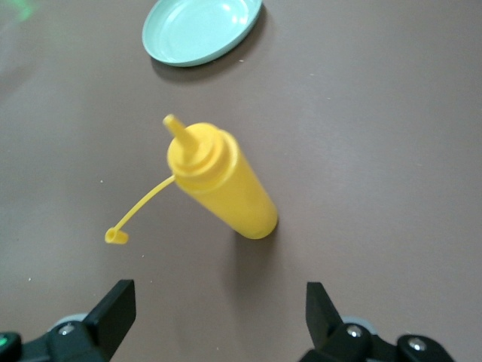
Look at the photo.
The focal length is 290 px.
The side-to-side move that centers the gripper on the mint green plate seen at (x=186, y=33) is 7.6 cm to the left.
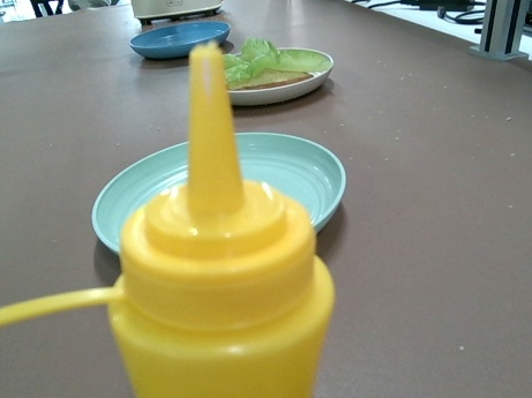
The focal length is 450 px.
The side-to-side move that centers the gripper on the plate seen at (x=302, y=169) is 3.5 cm to the right.
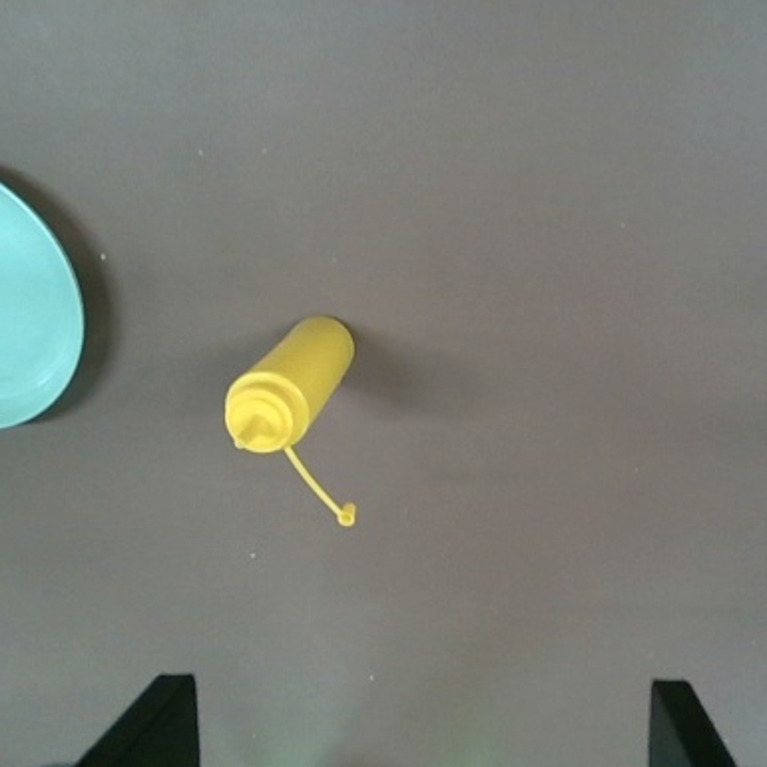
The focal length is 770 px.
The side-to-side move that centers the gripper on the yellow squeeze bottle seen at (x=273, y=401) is 9.9 cm to the left.
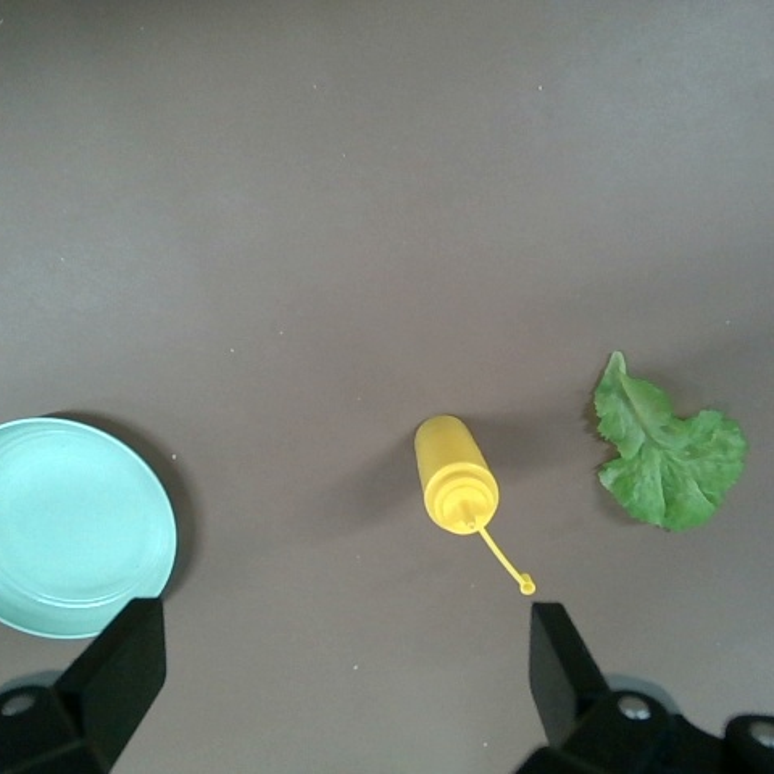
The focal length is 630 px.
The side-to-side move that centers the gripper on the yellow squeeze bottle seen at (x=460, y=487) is 5.4 cm to the right.
